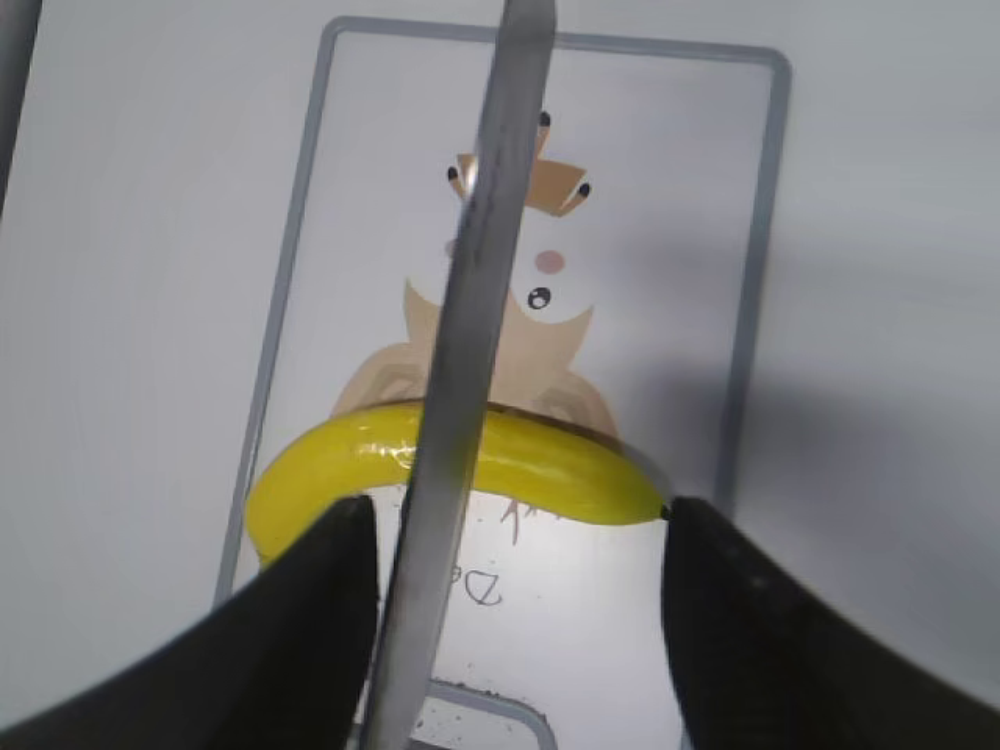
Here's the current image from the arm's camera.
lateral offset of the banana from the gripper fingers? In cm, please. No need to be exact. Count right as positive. 1
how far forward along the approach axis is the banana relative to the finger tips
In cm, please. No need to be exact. 18
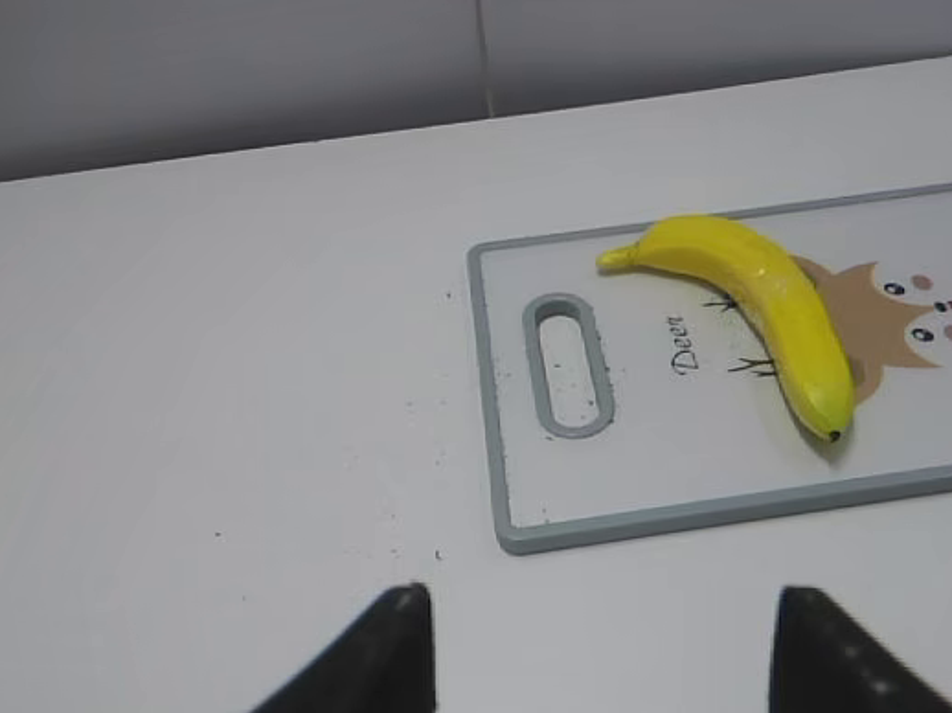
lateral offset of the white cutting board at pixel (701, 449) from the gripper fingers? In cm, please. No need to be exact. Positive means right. 5
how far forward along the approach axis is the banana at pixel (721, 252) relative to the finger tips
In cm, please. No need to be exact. 40
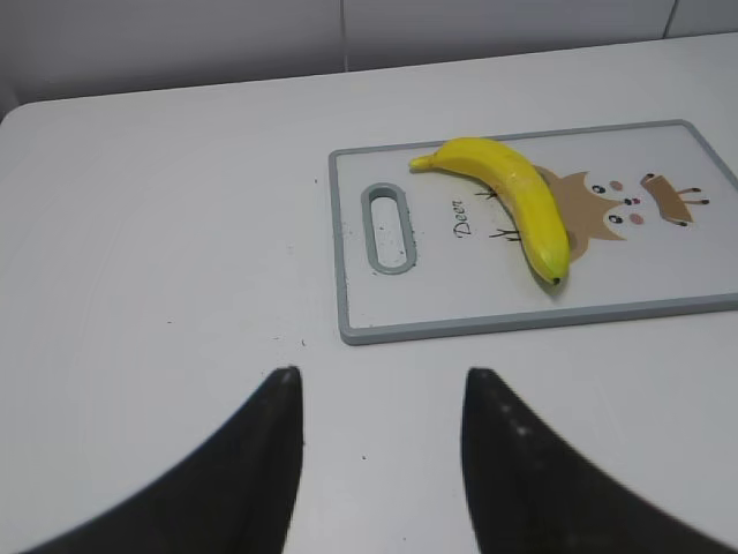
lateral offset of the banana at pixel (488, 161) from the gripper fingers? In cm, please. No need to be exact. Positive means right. 10
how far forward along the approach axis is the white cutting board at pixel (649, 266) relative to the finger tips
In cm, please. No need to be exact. 32
